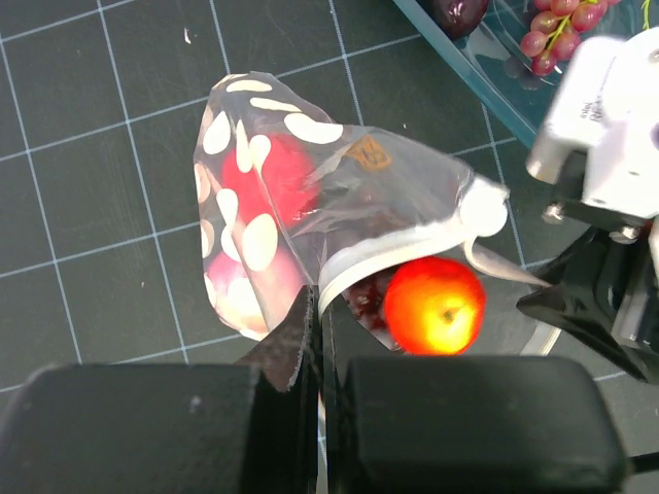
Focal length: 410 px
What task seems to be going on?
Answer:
A robot seems to be handling a clear bag with round red items in or near its opening.
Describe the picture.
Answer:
A wrist-camera view shows dark gripper fingers at a clear bag with pale spots holding reddish items, with a bright red-orange fruit at its opening, on a dark gridded mat beside another robot gripper and a bluish container of grapes and a dark purple item.
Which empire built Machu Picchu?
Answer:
The Inca Empire
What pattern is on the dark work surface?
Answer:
A grid of light lines
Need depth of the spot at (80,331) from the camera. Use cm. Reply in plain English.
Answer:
From where the picture was taken, the spot at (80,331) is about 38.0 centimeters away.
